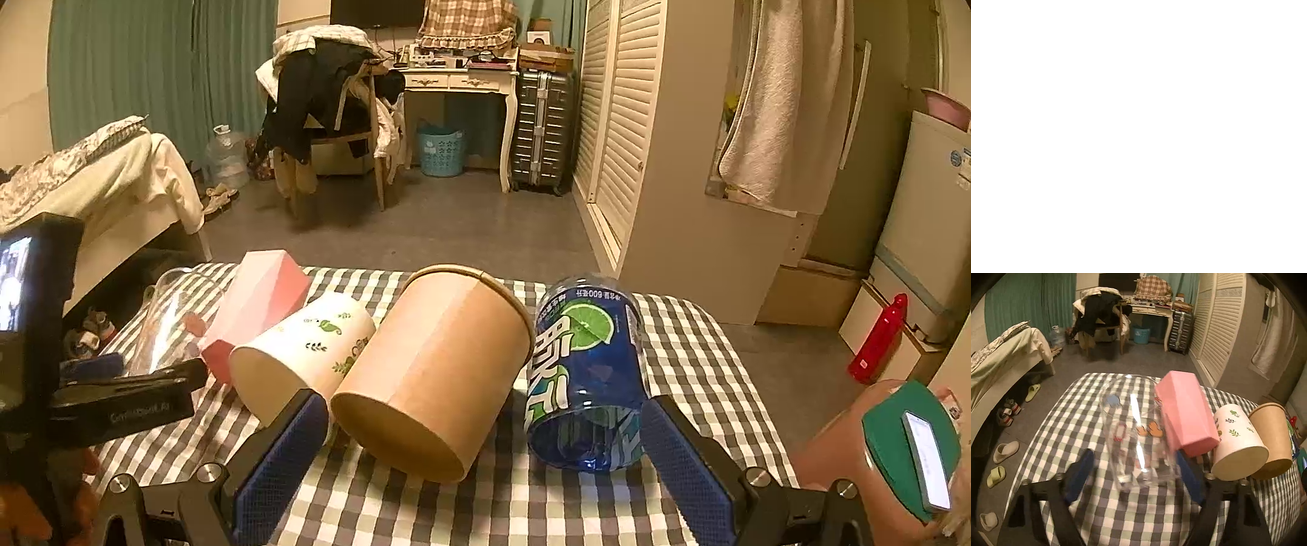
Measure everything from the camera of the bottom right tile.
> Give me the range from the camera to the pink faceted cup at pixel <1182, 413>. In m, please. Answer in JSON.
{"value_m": 0.122}
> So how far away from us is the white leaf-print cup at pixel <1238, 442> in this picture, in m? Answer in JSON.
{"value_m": 0.089}
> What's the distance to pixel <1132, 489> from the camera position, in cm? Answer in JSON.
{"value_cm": 11.4}
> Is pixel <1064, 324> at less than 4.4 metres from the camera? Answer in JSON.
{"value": true}
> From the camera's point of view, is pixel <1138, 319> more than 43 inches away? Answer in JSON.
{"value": true}
